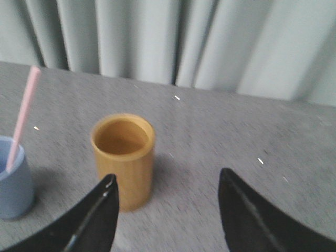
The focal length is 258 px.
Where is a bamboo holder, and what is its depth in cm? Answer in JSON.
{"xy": [125, 160], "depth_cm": 29.8}
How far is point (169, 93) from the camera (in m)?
0.622
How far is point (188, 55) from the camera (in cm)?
59.7
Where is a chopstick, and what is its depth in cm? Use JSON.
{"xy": [23, 112], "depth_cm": 30.5}
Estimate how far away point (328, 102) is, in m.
0.653
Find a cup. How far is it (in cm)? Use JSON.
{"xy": [13, 181], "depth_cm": 31.3}
